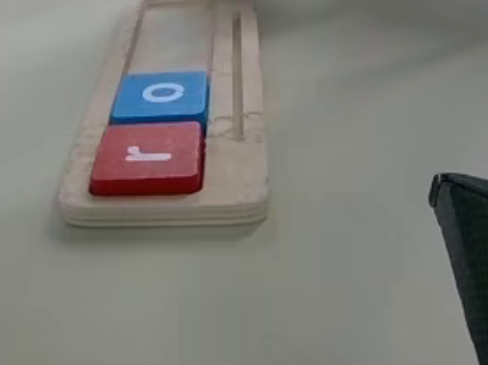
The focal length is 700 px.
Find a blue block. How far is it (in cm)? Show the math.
Pixel: (152, 97)
Edges: (117, 97), (207, 98)
Apparent span = √((207 − 117)² + (98 − 97)²) = 90 px
Real span ≈ 3.2 cm
Depth = focal length × real span ÷ apparent span = 700 × 3.2 ÷ 90 = 24.9 cm
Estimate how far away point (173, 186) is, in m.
0.207
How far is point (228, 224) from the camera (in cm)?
20.8
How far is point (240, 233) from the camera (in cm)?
20.5
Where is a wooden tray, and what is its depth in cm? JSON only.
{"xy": [194, 30], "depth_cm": 31.4}
